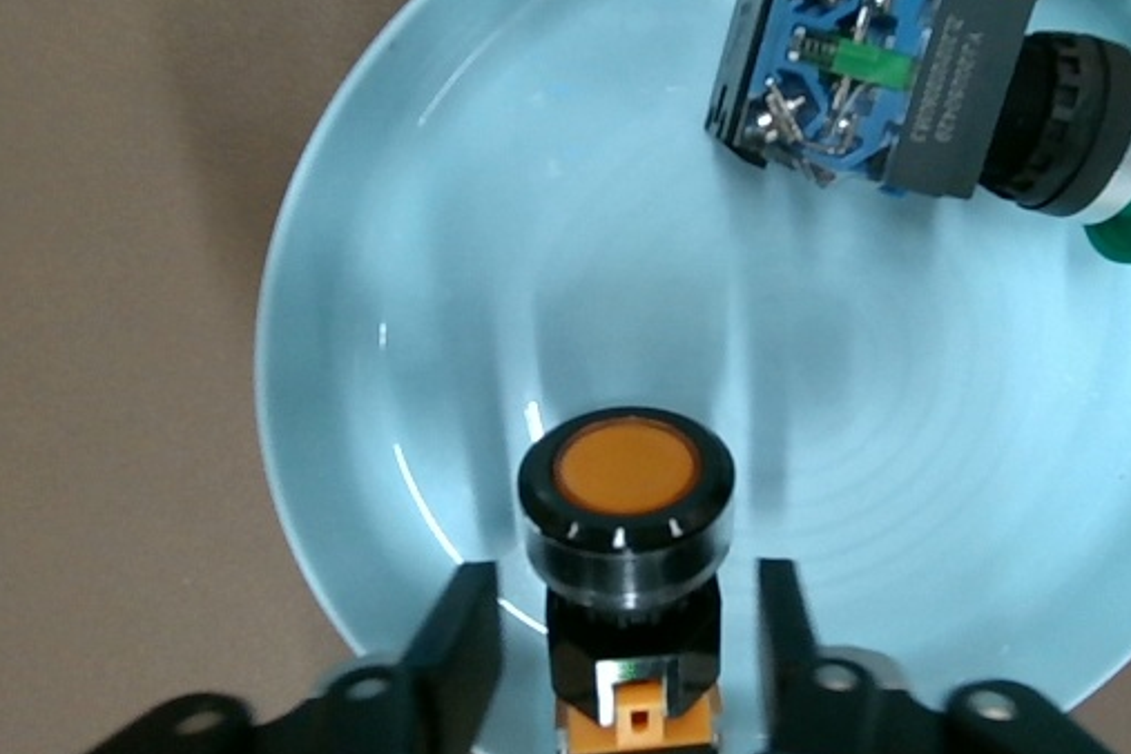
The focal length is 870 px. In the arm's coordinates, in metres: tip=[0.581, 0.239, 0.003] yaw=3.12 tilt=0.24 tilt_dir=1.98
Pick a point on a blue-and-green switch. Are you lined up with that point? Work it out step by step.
Blue-and-green switch: at (967, 90)
Where the gripper would land: (628, 606)
Gap right in the image ≈ 0.052 m
Gap up in the image ≈ 0.096 m
Image right, in the arm's axes = (cos(yaw), sin(yaw)) = (cos(3.12), sin(3.12)) = (-1.000, 0.022)
Image up, in the arm's axes = (-sin(yaw), cos(yaw)) = (-0.022, -1.000)
Move = gap right · image right + gap up · image up = 0.052 · (-1.000, 0.022) + 0.096 · (-0.022, -1.000) = (-0.054, -0.095) m
New position = tip + move = (0.581, 0.239) + (-0.054, -0.095) = (0.527, 0.144) m
Distance to move = √((-0.054)² + (-0.095)²) = 0.109 m
Lined up (within 0.02 m)? 0.109 ≥ 0.02, so no
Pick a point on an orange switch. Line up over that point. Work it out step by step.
Orange switch: at (627, 507)
Where the gripper would land: (628, 606)
Gap right in the image ≈ 0.000 m
Gap up in the image ≈ 0.034 m
Image right, in the arm's axes = (cos(yaw), sin(yaw)) = (cos(3.12), sin(3.12)) = (-1.000, 0.022)
Image up, in the arm's axes = (-sin(yaw), cos(yaw)) = (-0.022, -1.000)
Move = gap right · image right + gap up · image up = 0.000 · (-1.000, 0.022) + 0.034 · (-0.022, -1.000) = (-0.001, -0.034) m
New position = tip + move = (0.581, 0.239) + (-0.001, -0.034) = (0.580, 0.205) m
Distance to move = √((-0.001)² + (-0.034)²) = 0.034 m
Already lined up (within 0.02 m)? 0.034 ≥ 0.02, so no
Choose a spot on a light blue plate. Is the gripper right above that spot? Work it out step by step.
Light blue plate: at (411, 295)
Where the gripper would land: (628, 606)
Gap right in the image ≈ -0.035 m
Gap up in the image ≈ 0.061 m
Image right, in the arm's axes = (cos(yaw), sin(yaw)) = (cos(3.12), sin(3.12)) = (-1.000, 0.022)
Image up, in the arm's axes = (-sin(yaw), cos(yaw)) = (-0.022, -1.000)
Move = gap right · image right + gap up · image up = -0.035 · (-1.000, 0.022) + 0.061 · (-0.022, -1.000) = (0.034, -0.062) m
New position = tip + move = (0.581, 0.239) + (0.034, -0.062) = (0.615, 0.177) m
Distance to move = √(0.034² + (-0.062)²) = 0.071 m
Lined up (within 0.02 m)? 0.071 ≥ 0.02, so no
